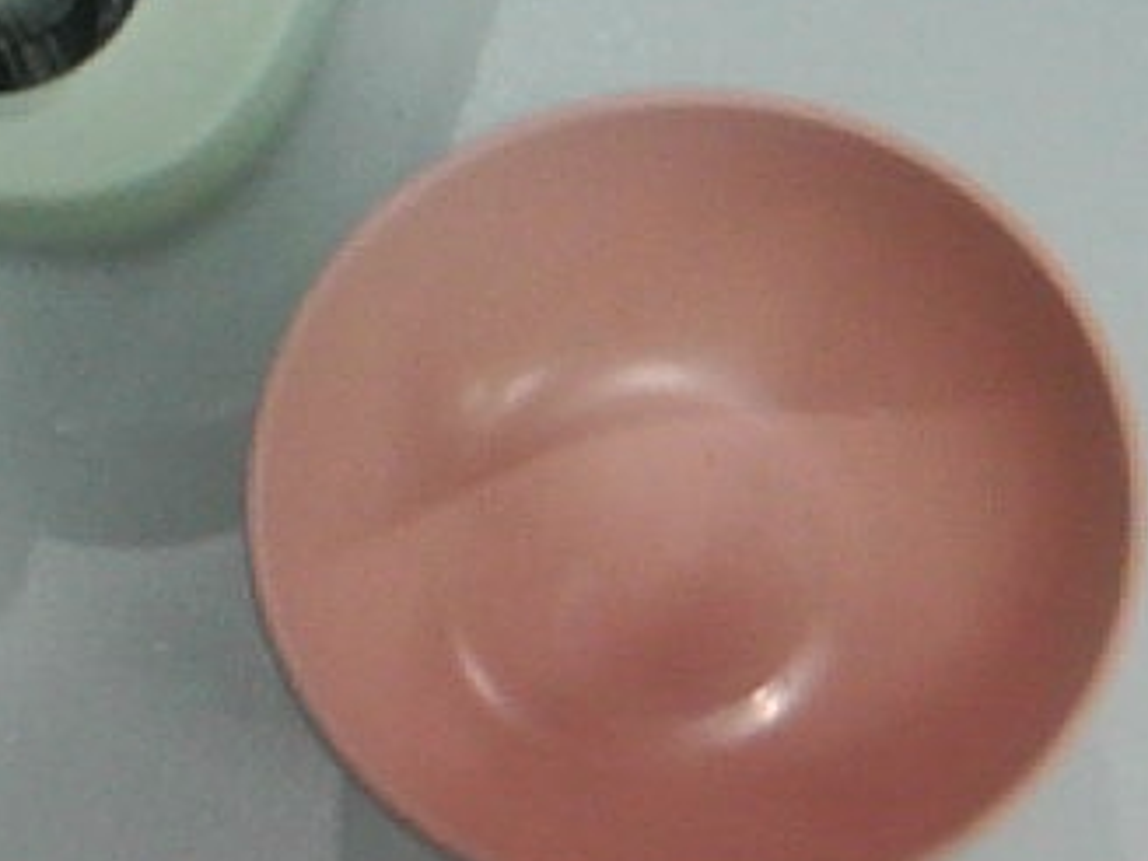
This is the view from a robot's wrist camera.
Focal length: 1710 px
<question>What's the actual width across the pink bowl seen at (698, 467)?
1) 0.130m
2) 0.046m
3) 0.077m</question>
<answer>1)</answer>
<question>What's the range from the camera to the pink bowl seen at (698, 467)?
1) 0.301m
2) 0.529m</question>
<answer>1)</answer>
